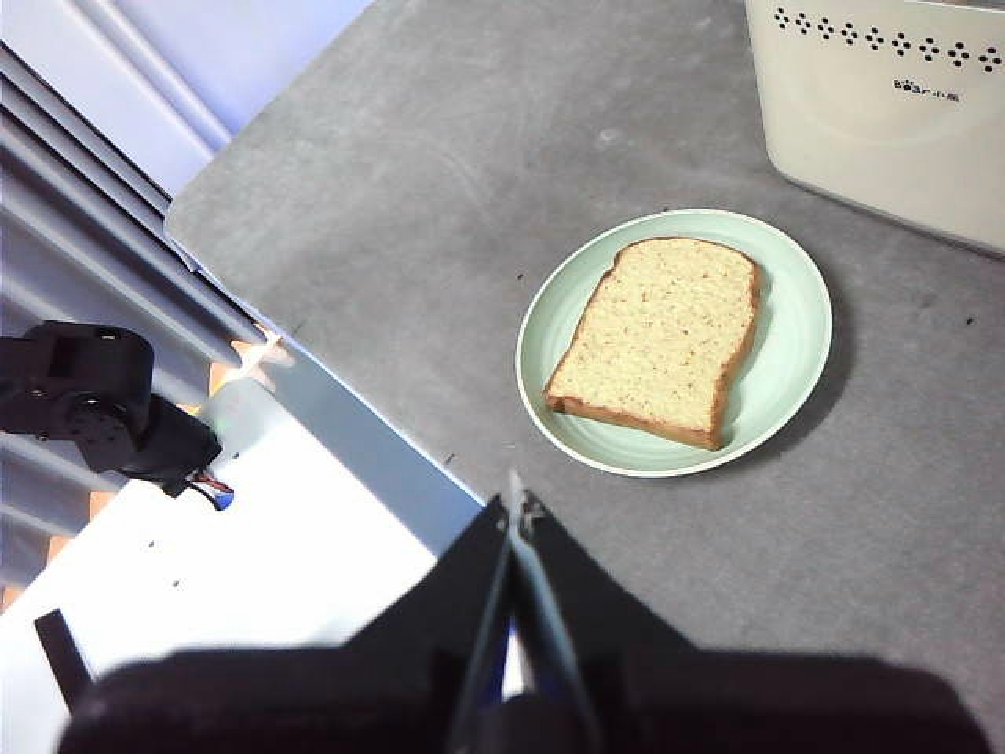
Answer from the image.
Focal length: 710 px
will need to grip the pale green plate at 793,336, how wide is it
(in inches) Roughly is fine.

8 inches.

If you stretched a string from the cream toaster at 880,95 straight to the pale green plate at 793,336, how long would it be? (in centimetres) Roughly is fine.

14 centimetres.

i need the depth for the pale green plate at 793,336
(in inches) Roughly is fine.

17 inches.

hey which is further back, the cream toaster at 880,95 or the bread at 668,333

The bread.

